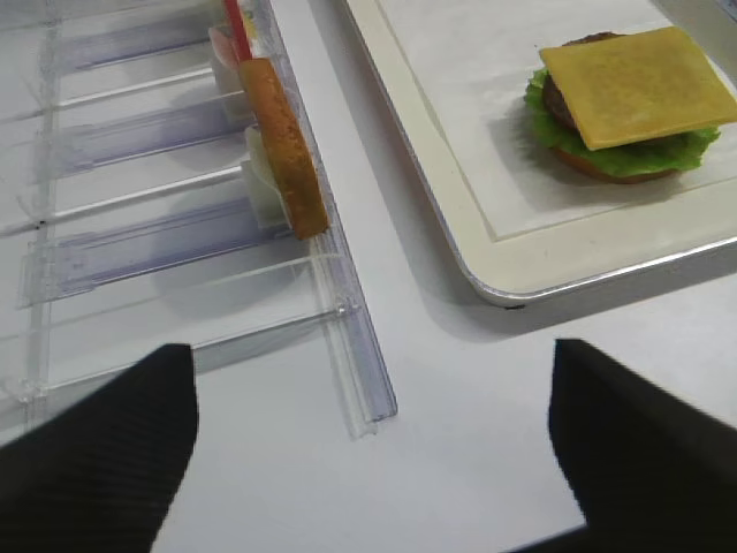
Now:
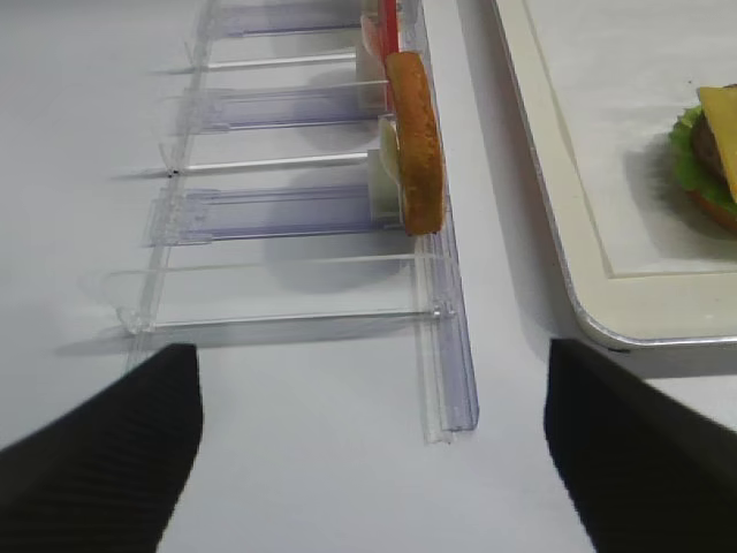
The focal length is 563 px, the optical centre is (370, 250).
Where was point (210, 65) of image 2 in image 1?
[61, 103]
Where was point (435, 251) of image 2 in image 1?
[330, 250]
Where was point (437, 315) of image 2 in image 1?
[342, 312]
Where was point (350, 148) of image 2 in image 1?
[226, 163]
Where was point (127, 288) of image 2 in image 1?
[10, 356]
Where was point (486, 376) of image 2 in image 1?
[399, 360]
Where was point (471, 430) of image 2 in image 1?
[393, 416]
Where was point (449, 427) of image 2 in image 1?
[372, 418]
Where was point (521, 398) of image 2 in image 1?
[434, 373]
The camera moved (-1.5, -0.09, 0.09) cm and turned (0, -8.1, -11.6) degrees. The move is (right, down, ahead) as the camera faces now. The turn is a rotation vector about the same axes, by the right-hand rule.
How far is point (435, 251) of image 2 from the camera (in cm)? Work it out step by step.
In image 1: (330, 250)
Lens distortion: small
With the camera's turn undone = (330, 250) rotated by (0, 8.1, 11.6) degrees = (410, 250)
Parallax in x = 410 - 435 = -25 px
Pixels from centre = 410 - 370 = 40 px
Depth = (focal length * move right - pixels from centre * move ahead) / parallax = (563 * (-1.5) - 40 * 0.09) / (-25) = (-844.5 - 3.6) / (-25) = -848.1 / (-25) = 33.9 cm
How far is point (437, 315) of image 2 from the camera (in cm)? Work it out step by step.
In image 1: (342, 312)
Lens distortion: small
With the camera's turn undone = (342, 312) rotated by (0, 8.1, 11.6) degrees = (409, 313)
Parallax in x = 409 - 437 = -28 px
Pixels from centre = 409 - 370 = 39 px
Depth = (focal length * move right - pixels from centre * move ahead) / parallax = (563 * (-1.5) - 39 * 0.09) / (-28) = (-844.5 - 3.51) / (-28) = -848.01 / (-28) = 30.3 cm
